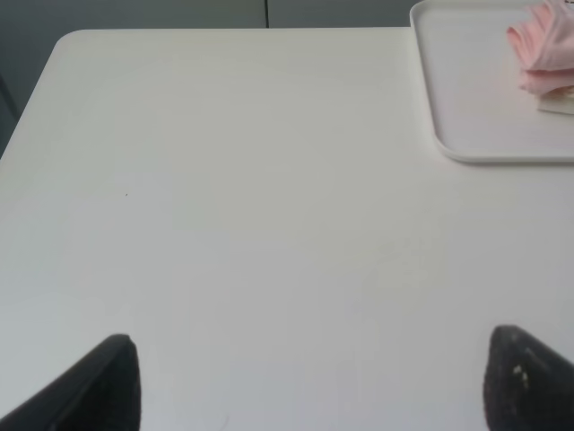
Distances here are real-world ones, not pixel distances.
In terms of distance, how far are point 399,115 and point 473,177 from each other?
98 millimetres

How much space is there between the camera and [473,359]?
36.7 cm

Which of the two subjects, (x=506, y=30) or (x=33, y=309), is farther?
(x=506, y=30)

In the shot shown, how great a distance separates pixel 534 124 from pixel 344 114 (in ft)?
0.587

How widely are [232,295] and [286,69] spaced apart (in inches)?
10.84

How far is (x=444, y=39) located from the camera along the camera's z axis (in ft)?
1.977

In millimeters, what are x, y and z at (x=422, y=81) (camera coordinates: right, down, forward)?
(137, -132, 549)

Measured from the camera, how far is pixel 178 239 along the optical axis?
0.433 m

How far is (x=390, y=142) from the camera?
1.649 feet

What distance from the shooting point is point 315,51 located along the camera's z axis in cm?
59.4

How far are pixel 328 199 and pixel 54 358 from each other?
23.7 cm

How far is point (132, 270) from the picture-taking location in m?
0.414

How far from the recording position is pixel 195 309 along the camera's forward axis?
393 mm

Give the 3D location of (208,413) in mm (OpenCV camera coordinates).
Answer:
(-49, 126, 347)

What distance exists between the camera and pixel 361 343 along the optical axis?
1.232 feet

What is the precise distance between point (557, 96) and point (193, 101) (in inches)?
13.88

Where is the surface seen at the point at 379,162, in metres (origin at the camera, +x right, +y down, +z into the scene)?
(0.083, -0.045, 0.486)

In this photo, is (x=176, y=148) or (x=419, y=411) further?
(x=176, y=148)

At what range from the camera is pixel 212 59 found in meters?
0.584

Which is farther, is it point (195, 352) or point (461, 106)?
point (461, 106)

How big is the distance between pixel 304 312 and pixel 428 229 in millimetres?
125
